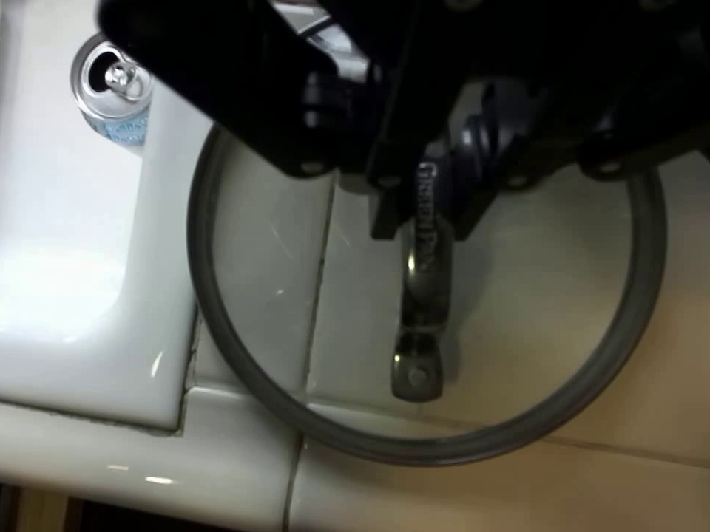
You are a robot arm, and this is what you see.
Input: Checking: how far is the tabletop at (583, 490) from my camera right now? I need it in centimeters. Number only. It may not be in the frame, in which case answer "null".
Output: 16.7
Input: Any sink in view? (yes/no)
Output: yes
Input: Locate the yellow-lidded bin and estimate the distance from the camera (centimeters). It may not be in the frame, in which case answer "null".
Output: null
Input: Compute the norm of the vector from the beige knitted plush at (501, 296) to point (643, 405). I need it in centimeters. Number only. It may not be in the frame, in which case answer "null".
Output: null
